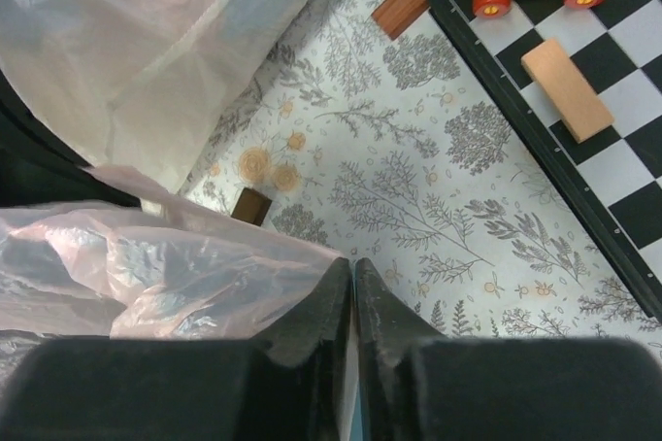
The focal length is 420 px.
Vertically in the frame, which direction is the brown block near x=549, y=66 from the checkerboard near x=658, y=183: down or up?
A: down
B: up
B
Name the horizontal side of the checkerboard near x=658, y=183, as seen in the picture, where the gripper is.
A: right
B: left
B
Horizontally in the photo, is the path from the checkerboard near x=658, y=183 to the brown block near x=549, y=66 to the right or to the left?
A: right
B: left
B
